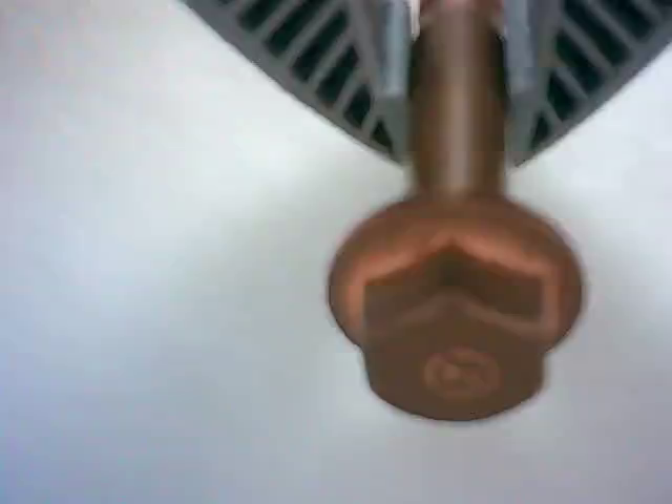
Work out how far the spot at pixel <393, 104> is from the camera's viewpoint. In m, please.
0.08 m
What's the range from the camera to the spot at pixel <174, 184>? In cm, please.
14 cm
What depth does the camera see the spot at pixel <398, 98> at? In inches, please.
3 in
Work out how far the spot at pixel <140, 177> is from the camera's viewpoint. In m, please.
0.14 m
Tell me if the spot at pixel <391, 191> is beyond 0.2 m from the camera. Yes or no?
No
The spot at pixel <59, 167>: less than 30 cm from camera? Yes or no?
Yes
